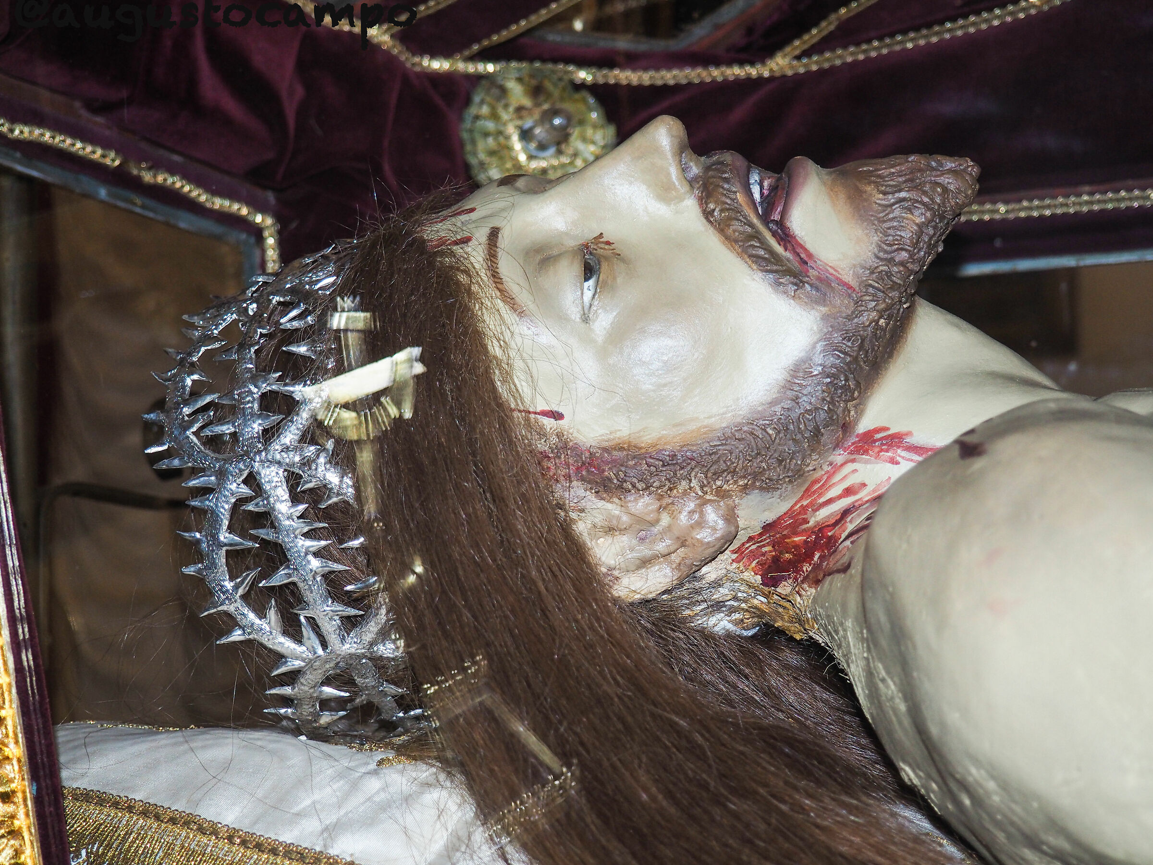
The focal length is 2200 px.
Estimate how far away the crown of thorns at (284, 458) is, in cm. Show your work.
Edges: (332, 245), (329, 734)
Actual span ≈ 17.7 cm
Span in pixels = √((332 − 329)² + (734 − 245)²) = 489 px
Depth = focal length × actual span / span in pixels = 2200 × 17.7 / 489 = 79.6 cm
